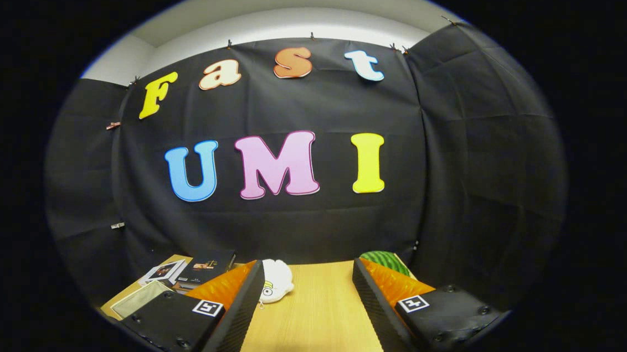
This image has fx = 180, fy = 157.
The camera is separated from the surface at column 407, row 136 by 88.2cm.
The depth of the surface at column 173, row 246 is 75.7cm.
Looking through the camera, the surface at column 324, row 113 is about 81.9cm away.
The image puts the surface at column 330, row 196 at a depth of 82.7cm.
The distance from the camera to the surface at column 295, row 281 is 54.9cm.
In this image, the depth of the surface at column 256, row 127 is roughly 77.9cm.
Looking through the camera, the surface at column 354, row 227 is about 84.7cm away.
